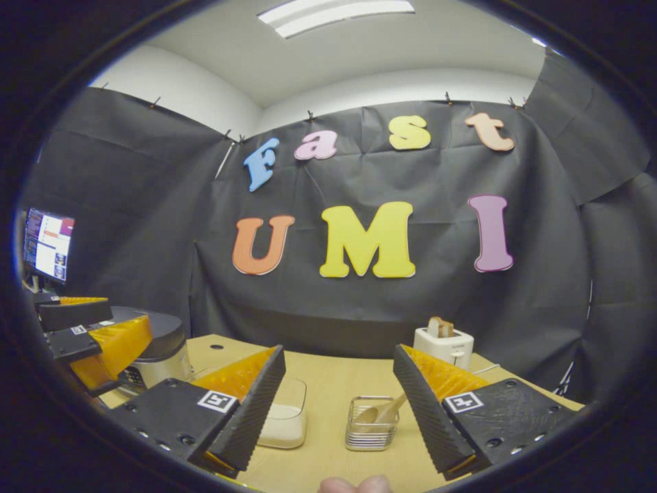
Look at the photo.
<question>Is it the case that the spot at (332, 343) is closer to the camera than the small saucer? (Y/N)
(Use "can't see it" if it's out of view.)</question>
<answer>can't see it</answer>
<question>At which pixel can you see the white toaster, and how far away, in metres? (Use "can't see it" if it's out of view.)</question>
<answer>(443, 343), 0.457 metres</answer>
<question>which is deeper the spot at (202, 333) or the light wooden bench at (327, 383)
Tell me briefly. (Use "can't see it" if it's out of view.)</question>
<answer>The spot at (202, 333), I'd say.</answer>
